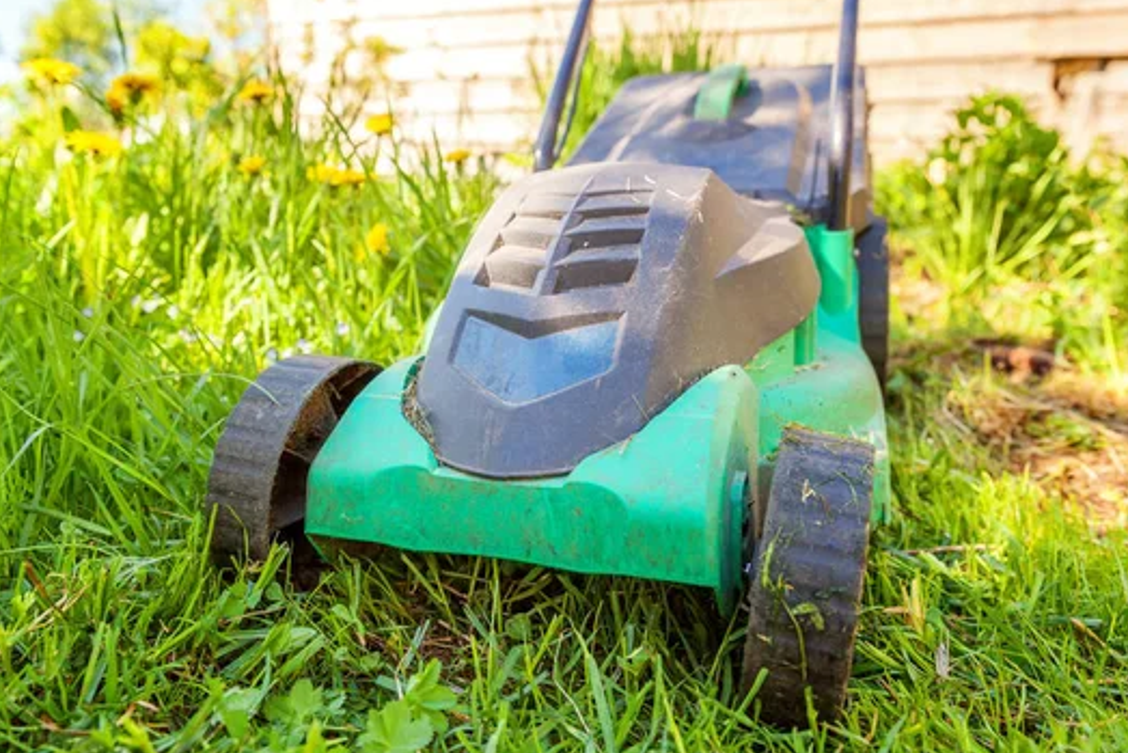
Question: depth of the black plastic hood
Use metres. Just the number.
Answer: 0.893

Question: What's the distance to the mower deck from the camera position, in metres? Just the number.
Answer: 0.834

Question: How far into the scene is point <479, 495>, counting from the camera, in metres? Just the number.
Answer: 0.857

Question: What depth does the camera see point <809, 454> at, in metres? Just the number.
Answer: 0.836

Question: Could you work out the distance between the mower deck near <620, 484> and the black plastic hood near <602, 311>, in metres? Just the number.
Answer: 0.112

